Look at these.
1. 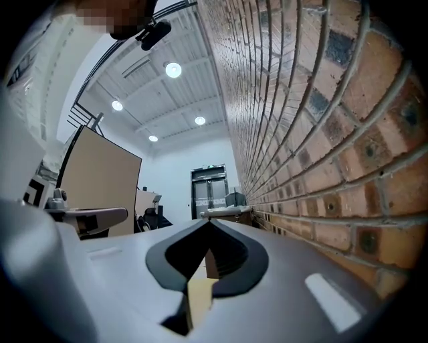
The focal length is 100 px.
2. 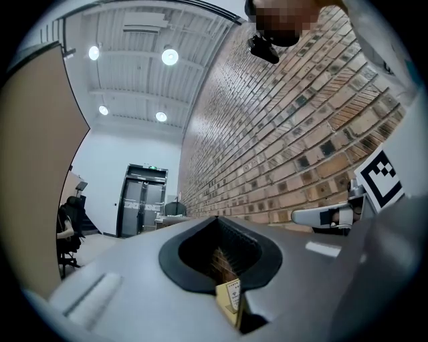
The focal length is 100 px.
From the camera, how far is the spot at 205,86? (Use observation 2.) 2.60 m
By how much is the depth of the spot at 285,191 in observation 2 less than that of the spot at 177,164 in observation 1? 5.20 m
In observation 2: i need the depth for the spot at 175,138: 5.37 m
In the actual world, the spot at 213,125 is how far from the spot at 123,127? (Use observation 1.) 5.31 m
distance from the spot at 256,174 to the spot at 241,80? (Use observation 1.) 0.73 m
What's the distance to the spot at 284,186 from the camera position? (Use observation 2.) 0.38 m
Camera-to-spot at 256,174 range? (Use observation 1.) 0.80 m
